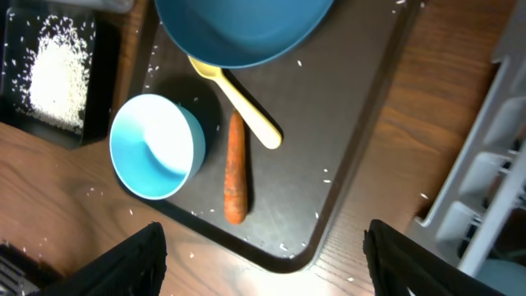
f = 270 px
<question>If this photo were printed and then turned round through a full circle, which side would the light blue cup be on, left or right?</question>
<answer>left</answer>
<question>Suppose the light blue cup moved straight down the image without any sideways drift. Would it end up in the left half of the frame?</question>
<answer>yes</answer>
